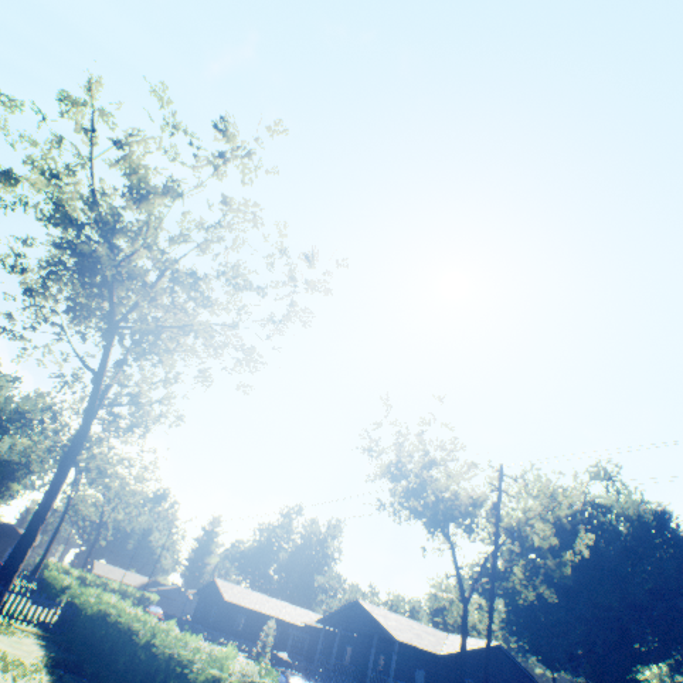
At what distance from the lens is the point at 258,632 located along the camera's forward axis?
52.4 metres

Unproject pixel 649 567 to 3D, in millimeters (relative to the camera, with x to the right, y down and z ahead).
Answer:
(33399, 24793, 48607)

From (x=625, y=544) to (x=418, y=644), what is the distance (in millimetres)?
30349

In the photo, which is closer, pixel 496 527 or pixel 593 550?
pixel 496 527

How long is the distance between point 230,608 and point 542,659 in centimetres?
3480

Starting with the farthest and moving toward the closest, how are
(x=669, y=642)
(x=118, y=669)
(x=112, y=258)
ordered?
(x=669, y=642)
(x=112, y=258)
(x=118, y=669)

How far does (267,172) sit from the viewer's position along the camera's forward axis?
2255 centimetres

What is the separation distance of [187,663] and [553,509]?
3033 centimetres

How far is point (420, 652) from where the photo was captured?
1383 inches

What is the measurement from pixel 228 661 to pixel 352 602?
34.2 meters

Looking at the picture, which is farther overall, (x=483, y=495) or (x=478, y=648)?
(x=478, y=648)

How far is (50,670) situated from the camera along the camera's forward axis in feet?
35.8

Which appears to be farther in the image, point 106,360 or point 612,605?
point 612,605

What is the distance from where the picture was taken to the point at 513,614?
4637cm

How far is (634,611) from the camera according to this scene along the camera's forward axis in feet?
142

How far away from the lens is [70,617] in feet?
61.3

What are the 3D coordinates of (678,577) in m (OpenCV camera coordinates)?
(33.03, 23.43, 44.03)

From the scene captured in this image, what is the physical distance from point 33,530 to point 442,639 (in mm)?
33090

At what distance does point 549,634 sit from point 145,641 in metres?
47.9

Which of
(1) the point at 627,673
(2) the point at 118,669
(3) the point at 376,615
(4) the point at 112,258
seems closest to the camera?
(2) the point at 118,669

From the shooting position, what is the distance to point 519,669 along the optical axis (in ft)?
120

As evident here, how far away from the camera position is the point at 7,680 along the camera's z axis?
9023 mm

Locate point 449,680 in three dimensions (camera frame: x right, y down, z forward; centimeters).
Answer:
(811, 2562, 3247)
